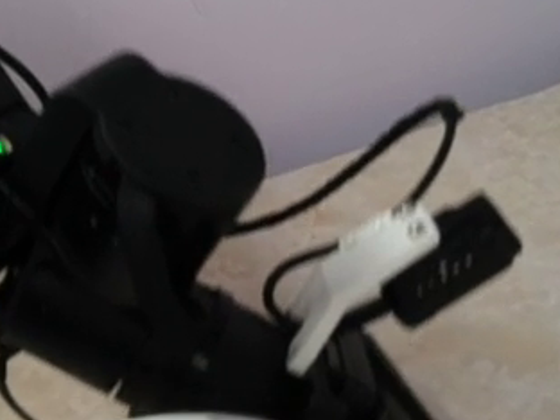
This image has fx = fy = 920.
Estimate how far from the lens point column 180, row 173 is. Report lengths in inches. I'd say 10.7 inches.
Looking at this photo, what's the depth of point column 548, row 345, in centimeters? About 49.0 centimeters.
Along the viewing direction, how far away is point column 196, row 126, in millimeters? Estimated at 289 millimeters.
